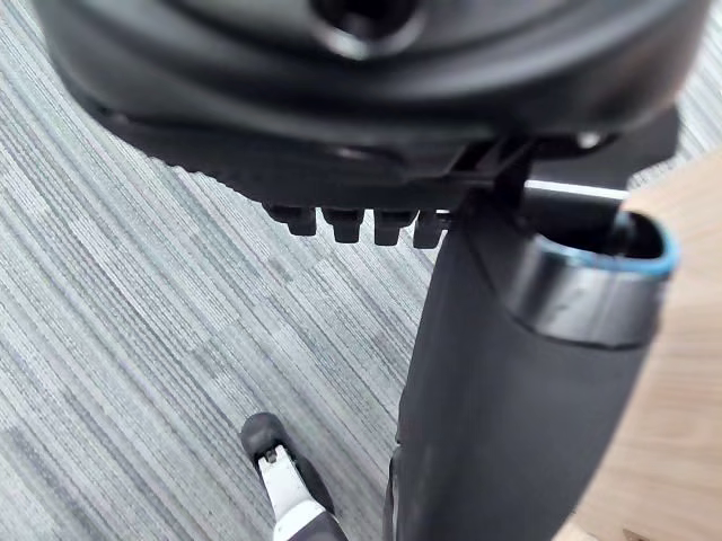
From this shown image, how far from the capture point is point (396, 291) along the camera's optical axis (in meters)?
0.57

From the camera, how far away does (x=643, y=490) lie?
1.237 feet

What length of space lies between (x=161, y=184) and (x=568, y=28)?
0.59m

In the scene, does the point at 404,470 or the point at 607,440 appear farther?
the point at 404,470

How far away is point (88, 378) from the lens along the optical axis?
17.49 inches

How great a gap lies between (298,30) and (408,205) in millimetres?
47

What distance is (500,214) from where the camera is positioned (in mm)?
55

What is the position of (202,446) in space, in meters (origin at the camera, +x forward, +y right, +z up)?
(0.461, -0.236, -0.218)

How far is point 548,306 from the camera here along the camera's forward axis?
4.4 cm

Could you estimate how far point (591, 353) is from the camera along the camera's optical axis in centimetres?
4.4

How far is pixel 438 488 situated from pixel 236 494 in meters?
0.51

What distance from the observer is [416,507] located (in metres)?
0.07

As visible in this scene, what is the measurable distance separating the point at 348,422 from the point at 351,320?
154 mm

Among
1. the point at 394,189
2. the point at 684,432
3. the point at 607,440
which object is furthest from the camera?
the point at 684,432

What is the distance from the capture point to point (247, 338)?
19.69 inches

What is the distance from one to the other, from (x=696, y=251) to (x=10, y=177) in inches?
30.43

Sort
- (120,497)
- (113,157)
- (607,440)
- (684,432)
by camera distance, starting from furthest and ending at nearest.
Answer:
(113,157), (120,497), (684,432), (607,440)

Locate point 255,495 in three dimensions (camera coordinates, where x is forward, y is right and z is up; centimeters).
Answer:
(46.1, -16.3, -28.4)

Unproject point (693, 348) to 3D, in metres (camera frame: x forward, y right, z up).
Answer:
(0.269, 0.258, -0.049)

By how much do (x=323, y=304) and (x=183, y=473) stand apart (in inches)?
11.56

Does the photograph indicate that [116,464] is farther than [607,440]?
Yes

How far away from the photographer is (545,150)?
50 mm

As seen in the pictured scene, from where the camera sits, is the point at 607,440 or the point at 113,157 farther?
the point at 113,157
